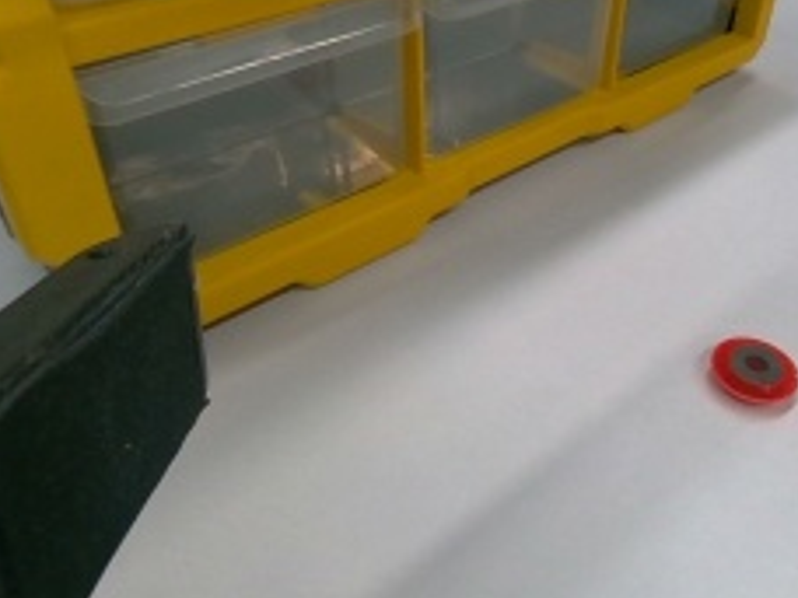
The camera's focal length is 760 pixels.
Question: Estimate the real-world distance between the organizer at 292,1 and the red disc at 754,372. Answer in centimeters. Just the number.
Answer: 19.4

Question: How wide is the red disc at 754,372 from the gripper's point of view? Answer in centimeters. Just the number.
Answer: 2.9

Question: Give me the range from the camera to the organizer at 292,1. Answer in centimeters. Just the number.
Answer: 23.7

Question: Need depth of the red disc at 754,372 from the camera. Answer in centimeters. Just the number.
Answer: 25.5

